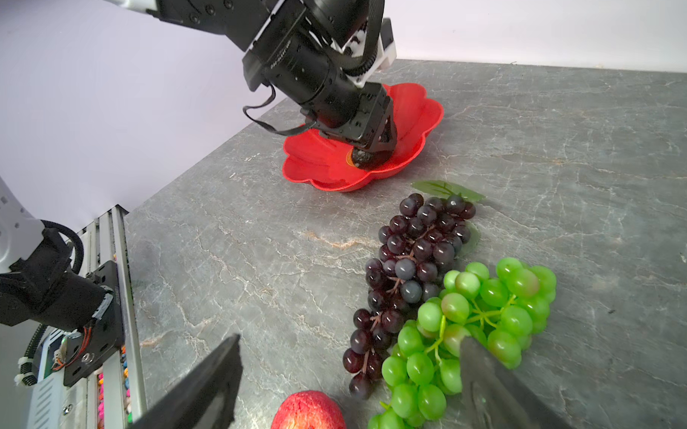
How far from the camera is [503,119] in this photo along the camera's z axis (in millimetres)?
365

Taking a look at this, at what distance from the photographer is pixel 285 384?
0.246 meters

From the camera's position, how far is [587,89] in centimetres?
34.5

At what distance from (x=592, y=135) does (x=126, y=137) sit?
2.791 ft

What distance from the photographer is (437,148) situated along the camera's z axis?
1.224 feet

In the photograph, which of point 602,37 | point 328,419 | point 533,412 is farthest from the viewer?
point 602,37

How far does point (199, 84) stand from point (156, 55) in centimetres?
9.3

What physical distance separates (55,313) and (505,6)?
804mm

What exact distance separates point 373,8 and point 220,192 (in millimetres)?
414

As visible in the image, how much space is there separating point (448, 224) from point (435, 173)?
12.0 centimetres

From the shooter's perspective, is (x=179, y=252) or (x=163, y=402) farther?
(x=179, y=252)

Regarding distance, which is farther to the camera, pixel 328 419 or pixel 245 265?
pixel 245 265

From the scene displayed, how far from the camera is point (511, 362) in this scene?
162 millimetres

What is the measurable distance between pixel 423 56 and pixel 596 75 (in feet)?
1.086

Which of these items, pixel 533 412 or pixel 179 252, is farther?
pixel 179 252

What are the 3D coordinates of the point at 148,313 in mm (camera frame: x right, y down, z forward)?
(-274, 130, 366)

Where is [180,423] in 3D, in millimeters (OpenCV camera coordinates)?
(-41, 49, 65)

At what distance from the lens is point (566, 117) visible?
1.076 feet

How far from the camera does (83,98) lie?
0.522m

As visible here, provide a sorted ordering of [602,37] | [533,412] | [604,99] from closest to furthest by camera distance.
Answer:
[533,412] → [604,99] → [602,37]

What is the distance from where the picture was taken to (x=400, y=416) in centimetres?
17.5

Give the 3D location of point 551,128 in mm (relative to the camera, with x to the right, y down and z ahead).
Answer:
(274, -106, 325)

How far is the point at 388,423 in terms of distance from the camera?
17.6 cm
